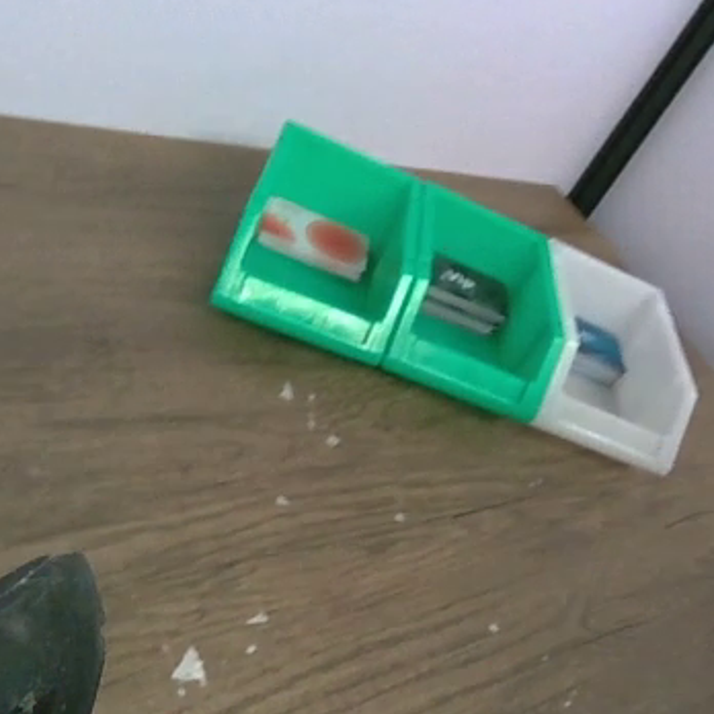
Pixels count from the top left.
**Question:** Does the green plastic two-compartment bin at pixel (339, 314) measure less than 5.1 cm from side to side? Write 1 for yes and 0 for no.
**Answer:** 0

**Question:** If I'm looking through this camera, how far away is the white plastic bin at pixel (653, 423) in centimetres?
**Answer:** 64.1

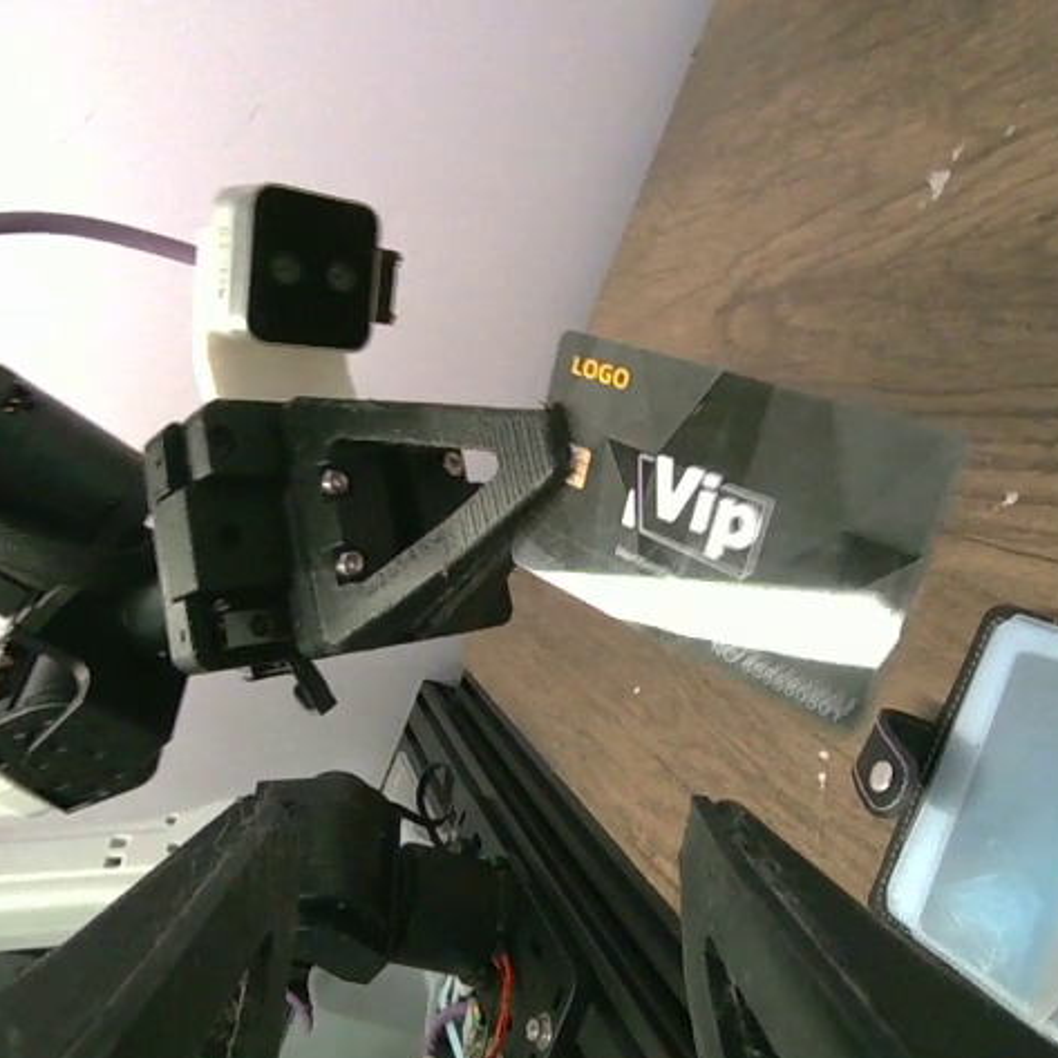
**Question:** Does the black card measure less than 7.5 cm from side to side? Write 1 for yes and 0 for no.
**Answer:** 1

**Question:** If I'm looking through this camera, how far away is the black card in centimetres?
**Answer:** 15.4

